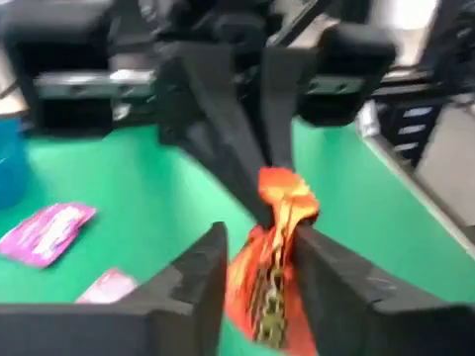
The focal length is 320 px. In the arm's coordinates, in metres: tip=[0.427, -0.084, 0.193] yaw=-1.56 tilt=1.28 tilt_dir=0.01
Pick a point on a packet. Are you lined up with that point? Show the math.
Packet: at (273, 262)
Going straight down, the gripper lands at: (261, 236)
Error right in the image ≈ 0.004 m
Error up in the image ≈ -0.010 m
Image right, in the arm's axes = (cos(yaw), sin(yaw)) = (cos(-1.56), sin(-1.56)) = (0.011, -1.000)
Image up, in the arm's axes = (-sin(yaw), cos(yaw)) = (1.000, 0.011)
Move = error right · image right + error up · image up = 0.004 · (0.011, -1.000) + (-0.010) · (1.000, 0.011) = (-0.010, -0.004) m
Goal = tip + move = (0.427, -0.084) + (-0.010, -0.004) = (0.417, -0.088) m
Distance to move = √((-0.010)² + (-0.004)²) = 0.011 m
Lined up (within 0.02 m)? 0.011 < 0.02, so yes
